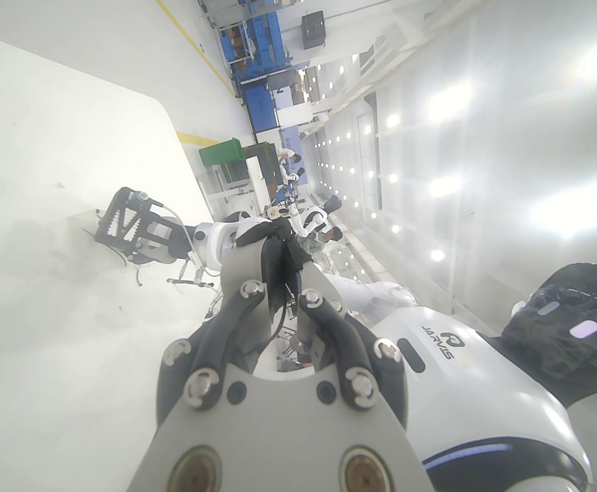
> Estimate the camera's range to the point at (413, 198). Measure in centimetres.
The point at (413, 198) sits about 509.7 centimetres away.
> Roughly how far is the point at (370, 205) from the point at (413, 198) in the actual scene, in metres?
Around 1.577 metres, point to point.
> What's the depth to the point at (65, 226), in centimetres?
30.1 centimetres.
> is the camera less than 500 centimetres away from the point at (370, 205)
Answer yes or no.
no
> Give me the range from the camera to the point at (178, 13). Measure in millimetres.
It's about 2859 millimetres away.
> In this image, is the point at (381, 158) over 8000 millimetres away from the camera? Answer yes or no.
no
